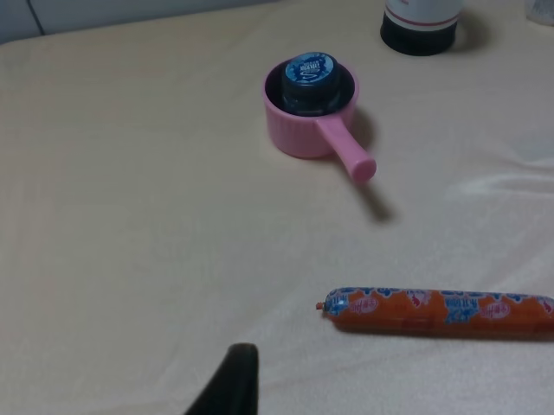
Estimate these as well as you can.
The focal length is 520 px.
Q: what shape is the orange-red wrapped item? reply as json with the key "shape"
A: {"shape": "long cylinder"}
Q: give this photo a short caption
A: a little pink pot and a wrapped sausage-shaped item on a pale tabletop.
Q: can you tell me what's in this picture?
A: a pale surface holds a small pink pot with a dark, blue-topped object inside, a sausage-shaped item in a printed orange-red wrapper, and part of a white and black container near the top edge, with a blurry dark shape at the bottom.
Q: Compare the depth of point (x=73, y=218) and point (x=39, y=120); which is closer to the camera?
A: point (x=73, y=218)
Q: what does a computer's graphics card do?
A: it handles drawing images and video so they can be shown on the screen.
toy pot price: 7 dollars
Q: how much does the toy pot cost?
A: the toy pot costs 7 dollars.
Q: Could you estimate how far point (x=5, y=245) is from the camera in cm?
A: 44.4 cm
